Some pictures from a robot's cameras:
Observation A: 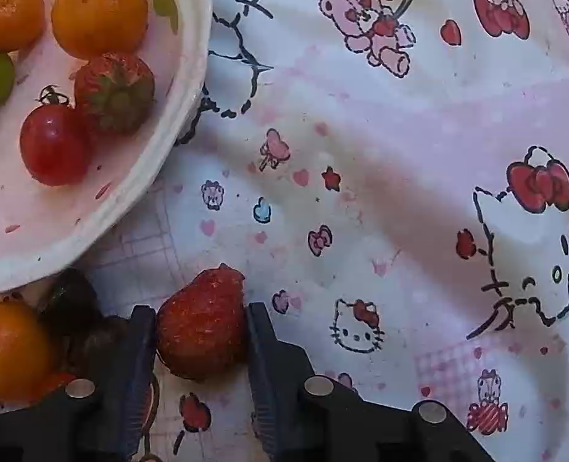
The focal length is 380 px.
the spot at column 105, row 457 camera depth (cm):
6
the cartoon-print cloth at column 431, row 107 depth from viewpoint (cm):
12
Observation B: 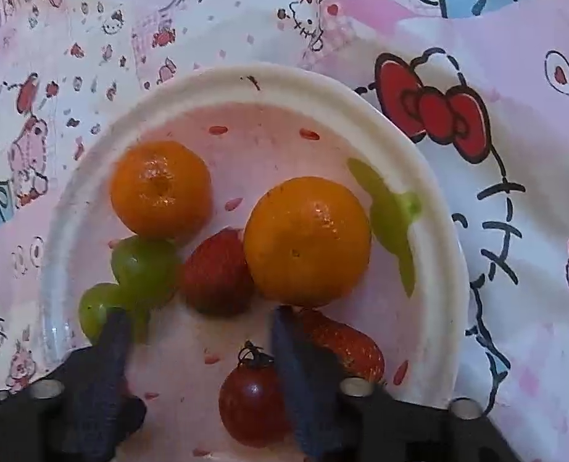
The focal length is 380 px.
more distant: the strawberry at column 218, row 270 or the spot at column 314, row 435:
strawberry at column 218, row 270
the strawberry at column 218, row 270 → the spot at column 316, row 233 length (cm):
4
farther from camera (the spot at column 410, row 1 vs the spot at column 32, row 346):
spot at column 32, row 346
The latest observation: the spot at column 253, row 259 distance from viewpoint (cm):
12
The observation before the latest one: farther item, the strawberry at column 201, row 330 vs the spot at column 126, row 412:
strawberry at column 201, row 330
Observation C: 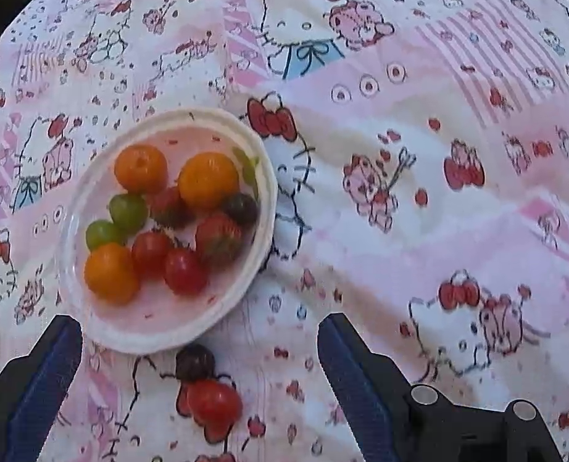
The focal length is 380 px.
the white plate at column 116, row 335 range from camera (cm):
24
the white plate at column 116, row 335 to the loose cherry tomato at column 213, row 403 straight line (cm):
9
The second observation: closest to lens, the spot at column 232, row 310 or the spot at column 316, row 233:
spot at column 316, row 233
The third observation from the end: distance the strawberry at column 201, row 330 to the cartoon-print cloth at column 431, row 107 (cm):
10
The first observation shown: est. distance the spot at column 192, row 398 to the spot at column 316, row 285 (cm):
6
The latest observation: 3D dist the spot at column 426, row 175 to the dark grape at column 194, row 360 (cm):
18
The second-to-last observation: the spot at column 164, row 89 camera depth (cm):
16
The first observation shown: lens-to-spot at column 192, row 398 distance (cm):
12
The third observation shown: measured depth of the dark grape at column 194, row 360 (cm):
22
